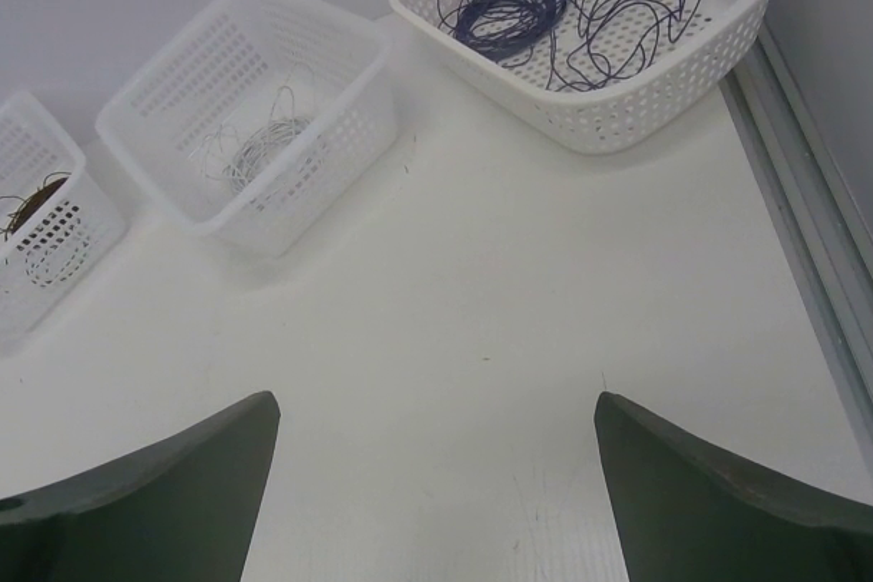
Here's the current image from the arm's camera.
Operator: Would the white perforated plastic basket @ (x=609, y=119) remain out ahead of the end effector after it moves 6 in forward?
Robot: yep
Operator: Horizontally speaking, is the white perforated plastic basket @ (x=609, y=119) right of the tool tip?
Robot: yep
